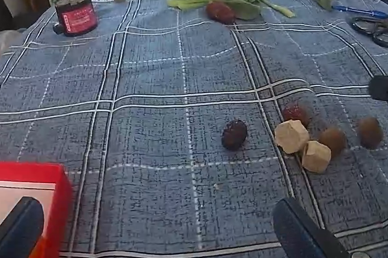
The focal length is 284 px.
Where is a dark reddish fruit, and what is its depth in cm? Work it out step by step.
Location: (234, 134)
Edges: (227, 150), (241, 120)
Size in the image = √((241 − 227)² + (150 − 120)²) = 33 px
True size ≈ 2.6 cm
Depth = focal length × true size ÷ size in the image = 284 × 2.6 ÷ 33 = 22.4 cm
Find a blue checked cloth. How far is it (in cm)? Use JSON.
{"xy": [143, 92], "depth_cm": 27.5}
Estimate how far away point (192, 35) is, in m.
0.351
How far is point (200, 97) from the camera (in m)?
0.263
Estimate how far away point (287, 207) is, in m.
0.094
